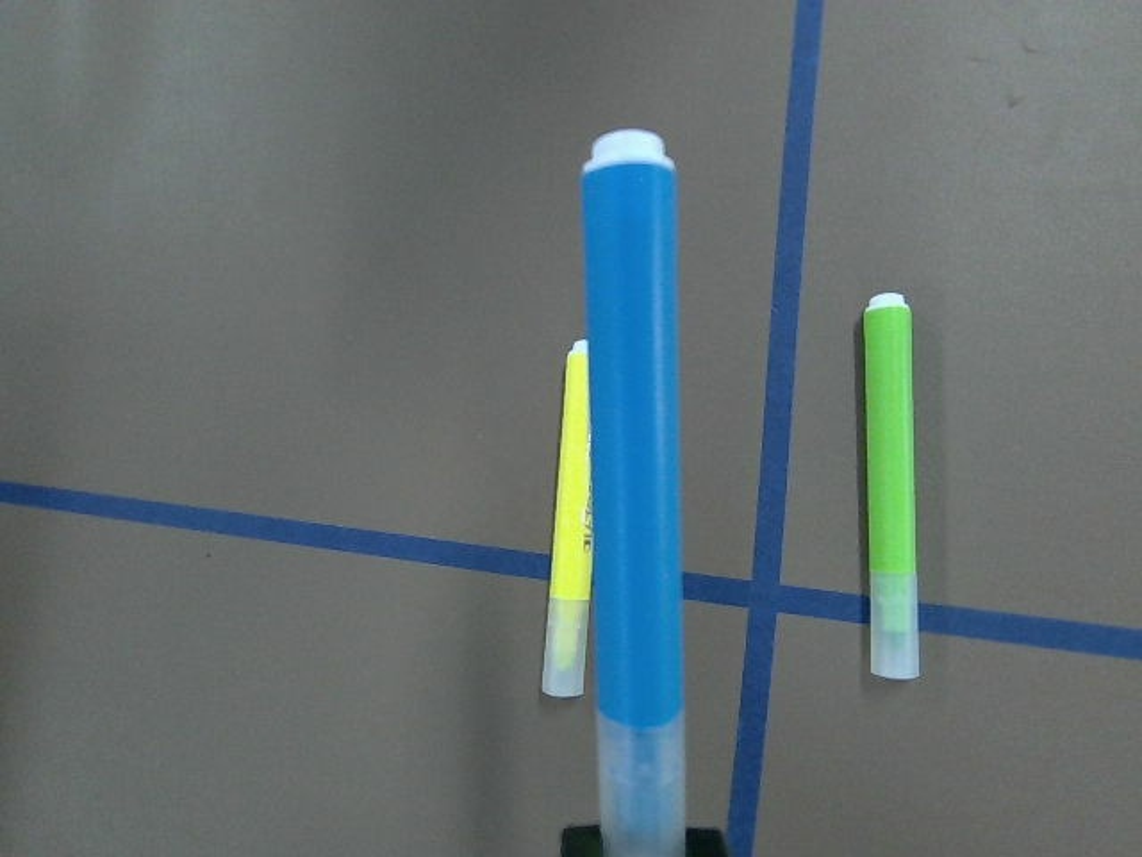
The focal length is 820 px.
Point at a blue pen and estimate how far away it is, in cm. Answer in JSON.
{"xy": [634, 465], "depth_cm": 12.6}
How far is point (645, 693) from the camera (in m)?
0.134
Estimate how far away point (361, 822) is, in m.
0.321
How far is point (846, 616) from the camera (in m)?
0.289
